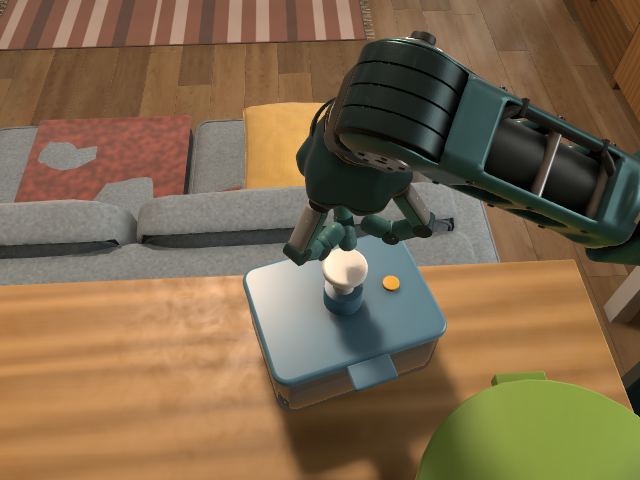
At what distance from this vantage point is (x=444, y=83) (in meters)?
0.317

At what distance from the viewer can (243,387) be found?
0.695m

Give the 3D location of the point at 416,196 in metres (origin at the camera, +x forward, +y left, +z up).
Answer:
(0.495, -0.083, 0.038)

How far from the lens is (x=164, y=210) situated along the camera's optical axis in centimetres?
98.1

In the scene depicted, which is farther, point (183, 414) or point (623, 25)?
point (623, 25)

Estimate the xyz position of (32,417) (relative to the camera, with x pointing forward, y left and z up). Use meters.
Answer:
(0.672, 0.338, -0.208)

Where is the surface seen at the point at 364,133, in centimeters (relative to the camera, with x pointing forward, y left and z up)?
(32.4, -2.5, 6.0)

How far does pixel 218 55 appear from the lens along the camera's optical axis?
2.534 meters

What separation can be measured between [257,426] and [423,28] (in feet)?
7.869

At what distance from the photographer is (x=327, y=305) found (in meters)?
0.639

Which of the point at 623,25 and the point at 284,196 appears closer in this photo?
the point at 284,196

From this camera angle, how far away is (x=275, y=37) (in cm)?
260.5

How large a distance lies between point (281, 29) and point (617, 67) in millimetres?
1451

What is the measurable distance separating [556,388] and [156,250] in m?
0.684

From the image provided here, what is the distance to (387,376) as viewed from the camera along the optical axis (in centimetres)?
60.4

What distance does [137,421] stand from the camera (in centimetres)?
67.0

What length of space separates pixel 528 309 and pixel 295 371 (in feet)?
1.137

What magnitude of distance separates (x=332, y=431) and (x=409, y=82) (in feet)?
1.544

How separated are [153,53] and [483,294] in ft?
7.221

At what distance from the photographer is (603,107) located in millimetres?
2352

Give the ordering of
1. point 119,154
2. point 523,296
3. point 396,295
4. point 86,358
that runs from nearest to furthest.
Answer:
1. point 396,295
2. point 86,358
3. point 523,296
4. point 119,154

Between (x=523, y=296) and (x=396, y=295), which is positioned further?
(x=523, y=296)

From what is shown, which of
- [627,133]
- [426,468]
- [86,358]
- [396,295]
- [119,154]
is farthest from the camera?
[627,133]
